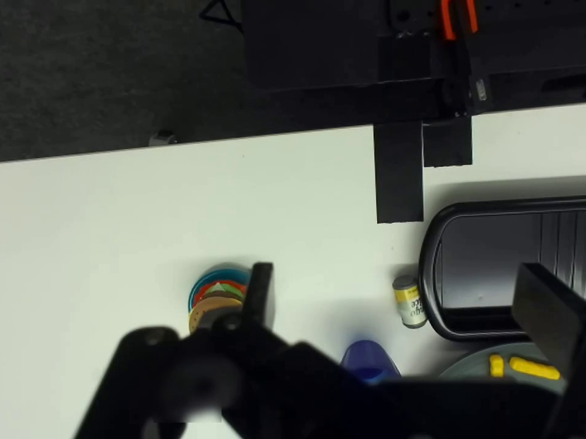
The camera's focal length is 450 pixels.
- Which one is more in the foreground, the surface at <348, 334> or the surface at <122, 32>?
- The surface at <348, 334>
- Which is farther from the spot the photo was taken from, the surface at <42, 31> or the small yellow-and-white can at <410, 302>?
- The surface at <42, 31>
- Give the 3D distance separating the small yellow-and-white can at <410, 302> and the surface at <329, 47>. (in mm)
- Around 283 millimetres
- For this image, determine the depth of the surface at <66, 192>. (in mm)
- Around 525 millimetres
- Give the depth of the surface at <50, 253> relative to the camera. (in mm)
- Around 544 millimetres
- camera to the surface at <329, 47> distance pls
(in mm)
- Around 457 millimetres
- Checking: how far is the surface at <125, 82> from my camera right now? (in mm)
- Around 1304 millimetres
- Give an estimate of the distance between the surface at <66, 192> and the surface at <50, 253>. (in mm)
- Around 80 millimetres
